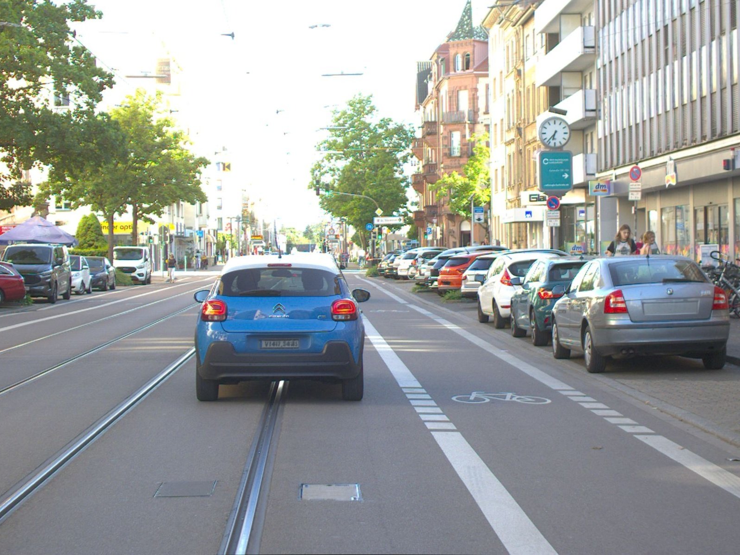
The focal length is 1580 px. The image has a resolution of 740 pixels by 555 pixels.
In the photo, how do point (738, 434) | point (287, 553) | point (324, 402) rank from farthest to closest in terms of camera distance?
point (324, 402), point (738, 434), point (287, 553)

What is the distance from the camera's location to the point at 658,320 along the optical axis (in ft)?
62.5

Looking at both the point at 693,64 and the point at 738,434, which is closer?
the point at 738,434

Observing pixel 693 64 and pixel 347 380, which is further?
pixel 693 64

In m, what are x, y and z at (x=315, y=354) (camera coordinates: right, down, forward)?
(-0.52, 0.72, 15.09)

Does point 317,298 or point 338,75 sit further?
point 338,75

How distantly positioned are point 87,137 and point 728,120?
64.3 ft

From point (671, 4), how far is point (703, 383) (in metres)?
40.4

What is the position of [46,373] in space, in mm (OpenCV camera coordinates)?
(-4127, 1213, 20109)

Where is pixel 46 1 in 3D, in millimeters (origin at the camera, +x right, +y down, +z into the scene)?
(-10713, -9086, 52218)

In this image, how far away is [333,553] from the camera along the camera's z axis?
8101 millimetres

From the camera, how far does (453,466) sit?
11.5m

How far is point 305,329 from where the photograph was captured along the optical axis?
1514 cm

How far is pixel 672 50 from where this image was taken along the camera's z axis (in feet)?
186

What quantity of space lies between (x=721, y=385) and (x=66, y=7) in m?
36.1

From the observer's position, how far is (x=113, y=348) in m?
25.6

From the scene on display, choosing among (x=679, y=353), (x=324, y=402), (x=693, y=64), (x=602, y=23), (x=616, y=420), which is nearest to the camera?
(x=616, y=420)

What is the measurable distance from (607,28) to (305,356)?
56.0 metres

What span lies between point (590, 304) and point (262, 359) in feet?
22.6

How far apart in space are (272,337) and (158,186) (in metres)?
64.0

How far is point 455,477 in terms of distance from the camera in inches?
430

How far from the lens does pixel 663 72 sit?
5784cm

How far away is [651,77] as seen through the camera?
6046 cm
